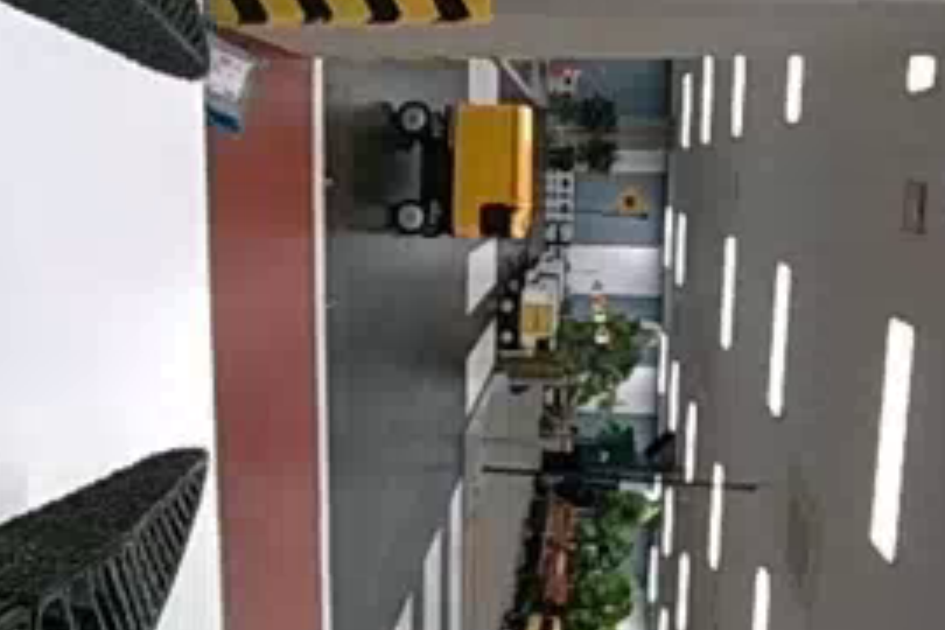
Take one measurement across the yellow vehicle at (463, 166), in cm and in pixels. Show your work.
Physical size ≈ 70.0 cm
Edges: (463, 106), (463, 236)
Size in pixels = 236 - 106 = 130 px
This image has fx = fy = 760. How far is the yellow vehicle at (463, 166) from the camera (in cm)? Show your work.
Distance from the camera = focal length · physical size / size in pixels = 760 · 70.0 / 130 = 409.2 cm
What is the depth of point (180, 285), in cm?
51.1
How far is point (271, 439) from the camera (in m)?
2.798
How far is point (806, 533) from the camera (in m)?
5.552
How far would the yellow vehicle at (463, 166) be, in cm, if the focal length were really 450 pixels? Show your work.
Distance from the camera = focal length · physical size / size in pixels = 450 · 70.0 / 130 = 242.3 cm
